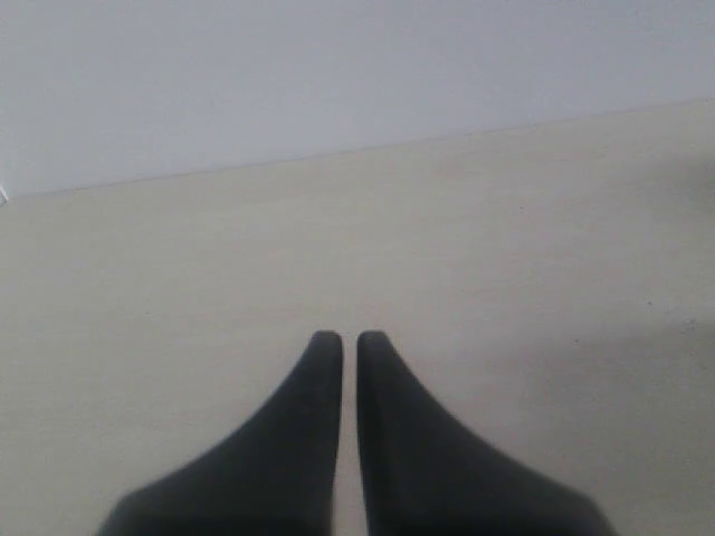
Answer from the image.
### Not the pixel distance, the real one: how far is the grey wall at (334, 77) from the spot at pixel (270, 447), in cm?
Close to 57.9 cm.

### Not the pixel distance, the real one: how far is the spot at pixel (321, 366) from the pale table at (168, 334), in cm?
Close to 36.4 cm.

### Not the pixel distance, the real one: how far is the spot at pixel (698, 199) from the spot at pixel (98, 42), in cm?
Close to 59.5 cm.

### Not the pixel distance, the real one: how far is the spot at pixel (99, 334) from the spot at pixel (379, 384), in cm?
Close to 41.1 cm.

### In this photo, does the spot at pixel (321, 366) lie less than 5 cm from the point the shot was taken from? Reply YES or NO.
NO

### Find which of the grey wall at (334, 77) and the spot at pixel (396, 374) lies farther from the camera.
The grey wall at (334, 77).

